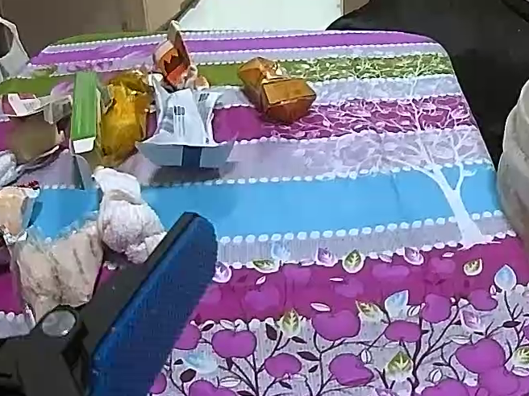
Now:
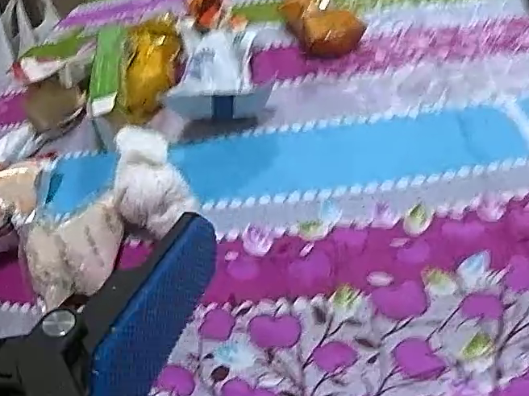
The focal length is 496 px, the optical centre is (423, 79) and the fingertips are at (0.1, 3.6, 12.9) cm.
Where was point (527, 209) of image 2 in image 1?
[445, 258]
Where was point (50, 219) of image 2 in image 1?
[40, 240]
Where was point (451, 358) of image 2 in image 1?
[377, 370]
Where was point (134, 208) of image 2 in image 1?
[116, 236]
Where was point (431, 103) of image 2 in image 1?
[368, 167]
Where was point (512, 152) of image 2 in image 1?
[434, 212]
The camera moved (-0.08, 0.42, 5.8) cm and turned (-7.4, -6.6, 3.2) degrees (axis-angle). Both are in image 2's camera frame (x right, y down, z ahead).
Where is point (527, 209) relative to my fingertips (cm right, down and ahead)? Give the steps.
Match in image 1: (445, 258)
Lens distortion: too large to triangulate
Estimated depth ≈ 24.9 cm
Right of the camera ≈ 5.4 cm
Down from the camera ≈ 6.8 cm
Offset = (right, down, depth) - fingertips = (5.4, 6.8, 24.9) - (0.1, 3.6, 12.9) = (5.3, 3.2, 12.0) cm
Between the fingers? no
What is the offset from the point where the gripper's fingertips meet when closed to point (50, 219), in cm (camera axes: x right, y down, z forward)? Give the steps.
Match in image 1: (40, 240)
Lens distortion: too large to triangulate
Estimated depth ≈ 19.9 cm
Right of the camera ≈ -19.8 cm
Down from the camera ≈ 7.4 cm
Offset = (right, down, depth) - fingertips = (-19.8, 7.4, 19.9) - (0.1, 3.6, 12.9) = (-19.9, 3.8, 7.0) cm
Between the fingers? no
